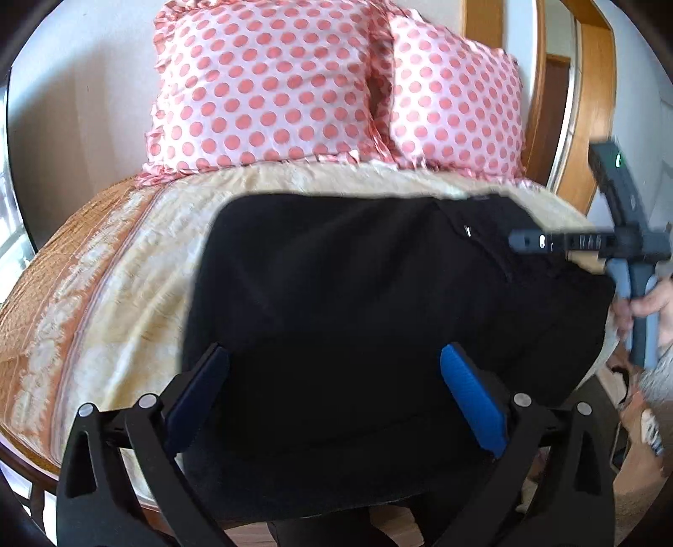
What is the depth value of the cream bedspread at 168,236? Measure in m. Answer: 0.232 m
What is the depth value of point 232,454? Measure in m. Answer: 0.084 m
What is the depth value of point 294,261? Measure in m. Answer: 0.157 m
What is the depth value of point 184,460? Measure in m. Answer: 0.076 m
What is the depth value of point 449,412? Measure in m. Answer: 0.102 m
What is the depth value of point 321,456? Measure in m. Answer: 0.087 m
